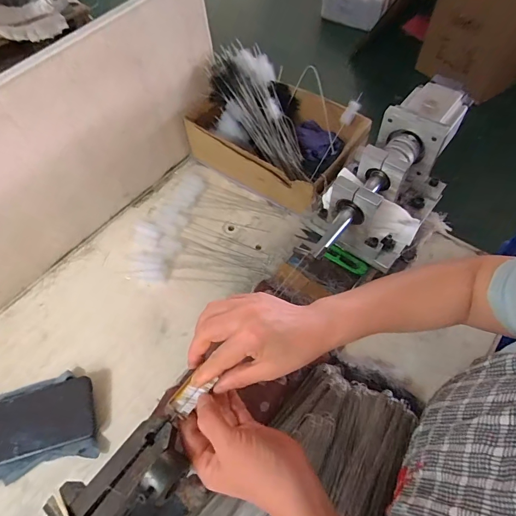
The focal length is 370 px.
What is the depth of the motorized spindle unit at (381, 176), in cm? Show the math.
Opposite edges: (431, 81), (319, 258)
Real size ≈ 30.0 cm
Size in the image = √((431 − 319)² + (258 − 81)²) = 209 px
Distance = focal length × real size ÷ size in the image = 370 × 30.0 ÷ 209 = 53.1 cm
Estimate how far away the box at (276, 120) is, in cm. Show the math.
Opposite edges: (213, 58), (354, 150)
Real size ≈ 29.9 cm
Size in the image = √((354 − 213)² + (150 − 58)²) = 168 px
Distance = focal length × real size ÷ size in the image = 370 × 29.9 ÷ 168 = 65.9 cm
